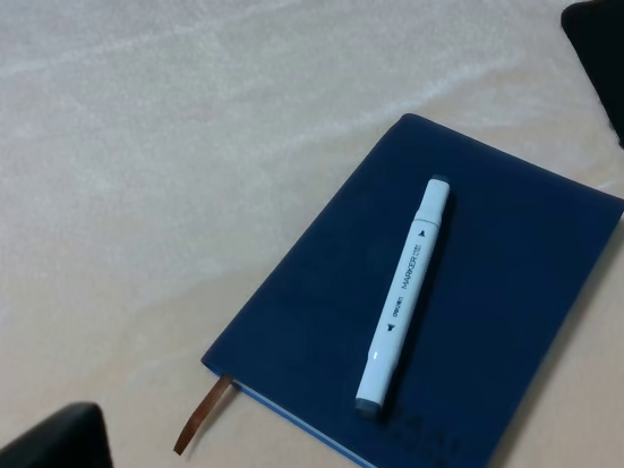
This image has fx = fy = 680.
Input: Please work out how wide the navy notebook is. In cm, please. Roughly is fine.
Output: That'd be about 15 centimeters.
